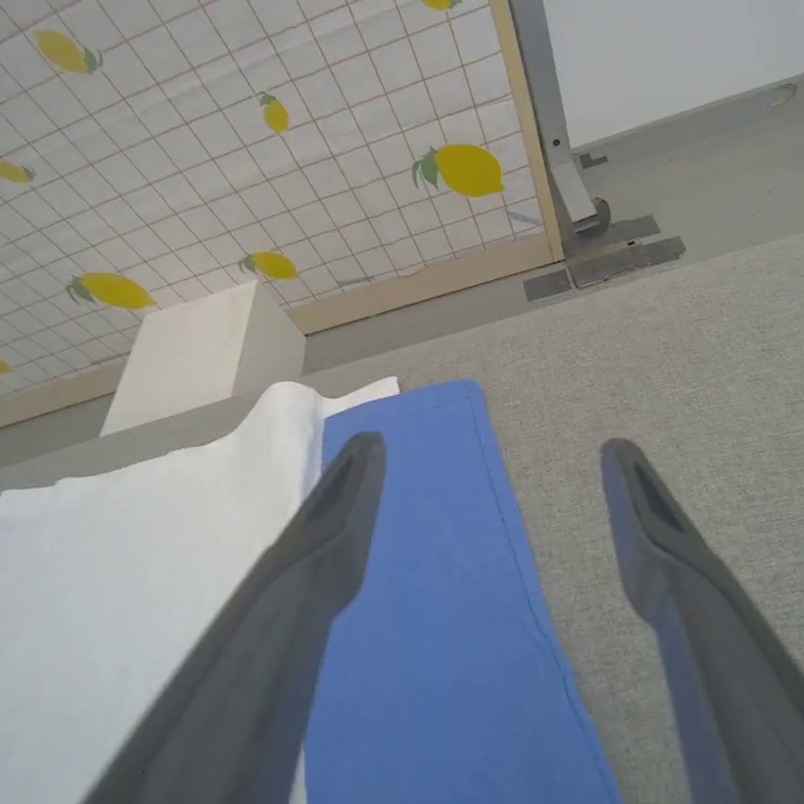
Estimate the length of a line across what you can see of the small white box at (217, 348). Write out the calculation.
Actual size ≈ 27.3 cm
Endpoints: (121, 378), (294, 325)
Size in the image = √((294 - 121)² + (378 - 325)²) = 181 px
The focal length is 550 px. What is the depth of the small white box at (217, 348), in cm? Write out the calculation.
Distance = focal length · actual size / size in the image = 550 · 27.3 / 181 = 83.0 cm
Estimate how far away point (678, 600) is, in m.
0.08
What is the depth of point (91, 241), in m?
0.80
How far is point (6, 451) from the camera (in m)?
1.08
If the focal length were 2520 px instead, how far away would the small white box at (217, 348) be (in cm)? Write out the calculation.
Distance = focal length · actual size / size in the image = 2520 · 27.3 / 181 = 380.1 cm
